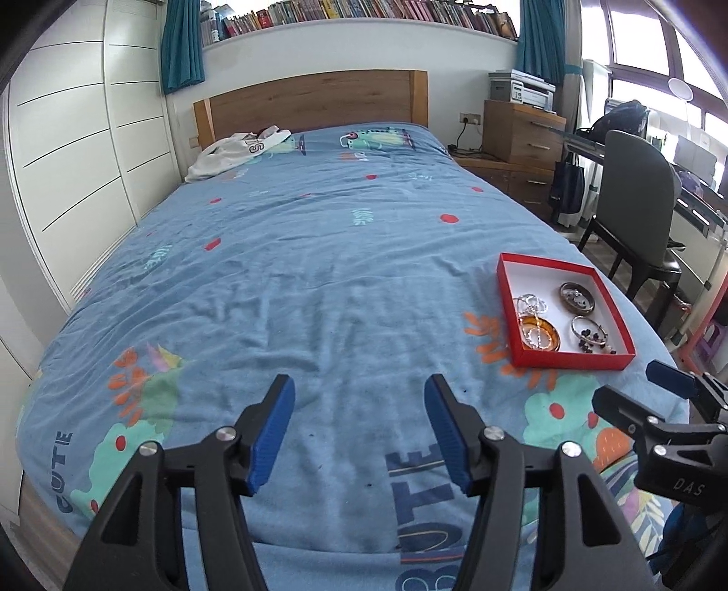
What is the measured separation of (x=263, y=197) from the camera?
77.7 cm

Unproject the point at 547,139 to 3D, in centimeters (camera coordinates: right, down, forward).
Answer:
(123.8, -110.5, 129.8)

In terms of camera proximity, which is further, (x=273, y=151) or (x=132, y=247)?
(x=273, y=151)

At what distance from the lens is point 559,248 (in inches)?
19.54

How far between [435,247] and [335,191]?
0.399m

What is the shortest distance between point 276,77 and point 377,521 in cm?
207.1

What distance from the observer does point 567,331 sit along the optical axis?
330 millimetres

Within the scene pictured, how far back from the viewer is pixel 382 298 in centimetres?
39.5

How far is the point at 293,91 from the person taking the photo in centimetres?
134.4

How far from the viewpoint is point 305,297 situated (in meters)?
0.413

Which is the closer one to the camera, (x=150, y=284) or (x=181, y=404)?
(x=181, y=404)

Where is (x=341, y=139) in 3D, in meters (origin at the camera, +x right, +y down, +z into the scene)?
(-0.100, -0.862, 1.258)

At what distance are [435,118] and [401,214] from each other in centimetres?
149.7

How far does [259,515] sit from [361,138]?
149.6 centimetres

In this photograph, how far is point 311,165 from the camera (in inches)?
40.99

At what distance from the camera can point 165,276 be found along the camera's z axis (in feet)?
1.580

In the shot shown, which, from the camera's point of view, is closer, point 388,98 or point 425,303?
point 425,303

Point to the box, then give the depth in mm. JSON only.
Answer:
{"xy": [569, 359], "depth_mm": 271}
